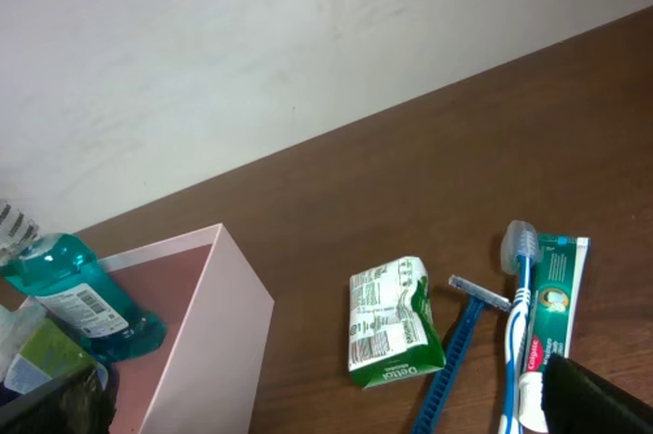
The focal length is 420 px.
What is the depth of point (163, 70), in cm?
56.8
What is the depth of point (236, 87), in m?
0.581
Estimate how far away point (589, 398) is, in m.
0.077
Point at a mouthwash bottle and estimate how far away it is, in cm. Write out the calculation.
Pixel: (47, 265)
Edges: (45, 306), (91, 251)
Size in pixels = √((91 − 45)² + (306 − 251)²) = 72 px
Real size ≈ 5.9 cm
Depth = focal length × real size / size in pixels = 420 × 5.9 / 72 = 34.4 cm
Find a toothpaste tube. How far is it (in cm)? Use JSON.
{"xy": [559, 268], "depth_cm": 26.7}
